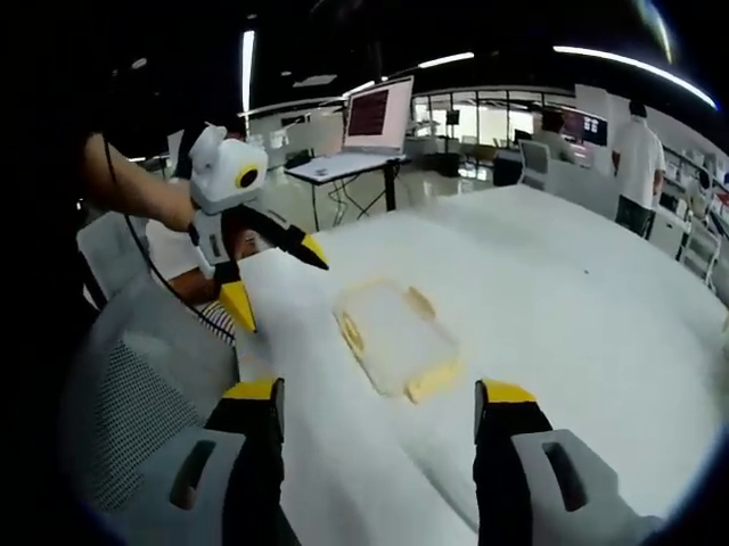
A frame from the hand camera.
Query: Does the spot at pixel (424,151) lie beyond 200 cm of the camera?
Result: yes
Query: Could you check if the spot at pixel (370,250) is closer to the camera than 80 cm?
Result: yes
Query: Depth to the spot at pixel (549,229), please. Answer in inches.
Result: 21 in
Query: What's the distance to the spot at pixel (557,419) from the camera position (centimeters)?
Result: 16 cm
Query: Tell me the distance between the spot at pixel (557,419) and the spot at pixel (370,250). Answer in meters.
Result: 0.42 m
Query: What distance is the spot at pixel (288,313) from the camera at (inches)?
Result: 13 in
